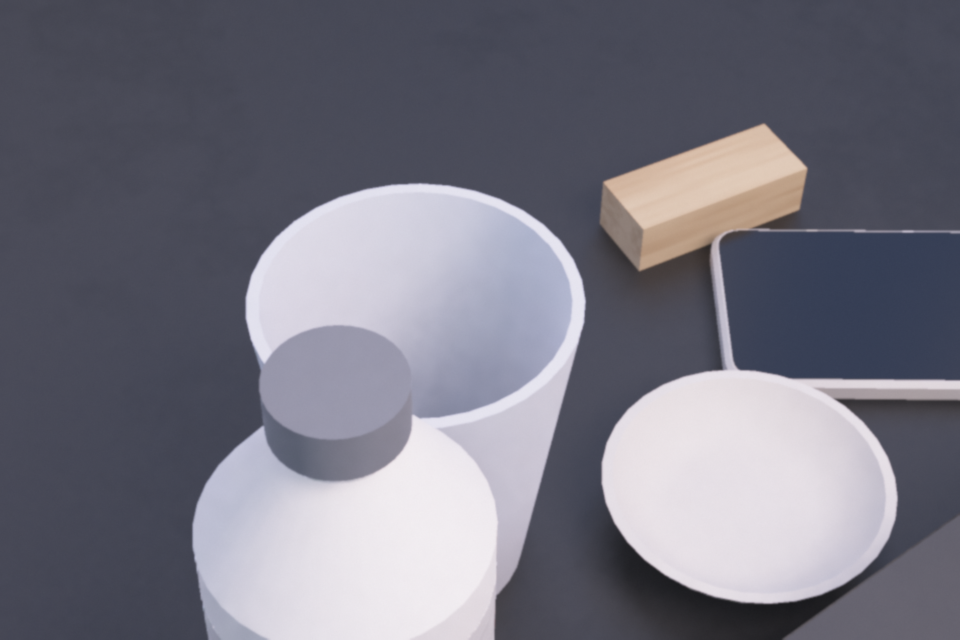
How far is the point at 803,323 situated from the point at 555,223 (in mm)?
93

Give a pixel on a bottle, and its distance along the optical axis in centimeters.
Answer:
(345,508), 36.1 centimeters

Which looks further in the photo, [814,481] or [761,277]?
[761,277]

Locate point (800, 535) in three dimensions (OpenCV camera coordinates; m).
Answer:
(0.092, 0.062, 0.517)

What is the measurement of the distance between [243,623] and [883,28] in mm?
410

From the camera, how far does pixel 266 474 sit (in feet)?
1.203

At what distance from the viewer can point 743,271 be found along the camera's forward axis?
0.583 meters

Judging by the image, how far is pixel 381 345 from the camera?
0.363 meters

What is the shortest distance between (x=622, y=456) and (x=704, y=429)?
0.032m

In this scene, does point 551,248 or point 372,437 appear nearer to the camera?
point 372,437

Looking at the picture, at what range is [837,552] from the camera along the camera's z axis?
0.508 m

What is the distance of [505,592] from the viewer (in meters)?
0.507

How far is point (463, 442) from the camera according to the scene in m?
0.427

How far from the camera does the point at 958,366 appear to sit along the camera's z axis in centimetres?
55.6

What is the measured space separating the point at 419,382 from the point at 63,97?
0.213 metres

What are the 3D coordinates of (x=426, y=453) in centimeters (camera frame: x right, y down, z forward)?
(-1.1, 2.8, 37.4)

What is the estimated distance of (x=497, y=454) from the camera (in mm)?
438

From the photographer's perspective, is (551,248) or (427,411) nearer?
(551,248)

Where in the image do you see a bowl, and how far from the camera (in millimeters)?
(749, 486), 528 millimeters
